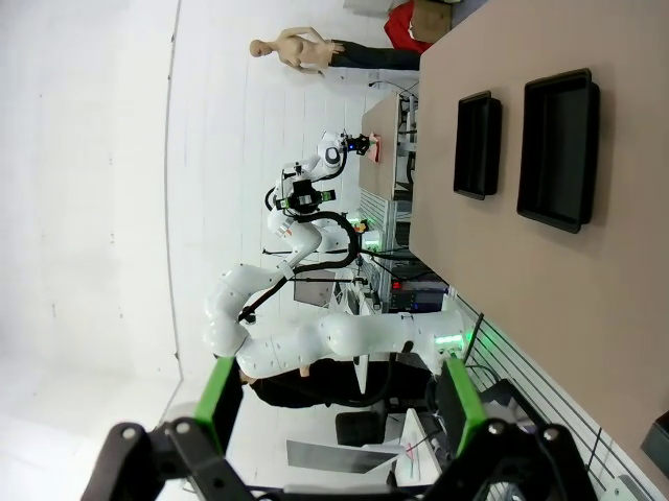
depth of point 232,193
Measure in m. 3.49
What's the depth of point 256,50 in this frame? Measure in m. 2.93
Estimate the camera's range to point 597,96. Measure in m. 0.32
From the camera's point of view, is point 127,358 or point 335,27 farther away? point 127,358
What is the distance between point 127,358 and point 335,27, measured point to point? Measure in m. 4.26
Distance from camera to point 276,87: does it exceed 2 m? Return a boolean. true
